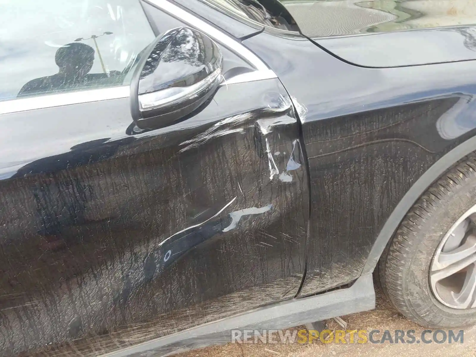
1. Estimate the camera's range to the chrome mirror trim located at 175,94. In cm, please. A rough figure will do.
Around 88 centimetres.
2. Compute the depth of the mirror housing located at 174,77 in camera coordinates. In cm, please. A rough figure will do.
Somewhere near 87 centimetres.
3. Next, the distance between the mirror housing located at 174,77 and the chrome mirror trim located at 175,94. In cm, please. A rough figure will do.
Straight line: 3 centimetres.
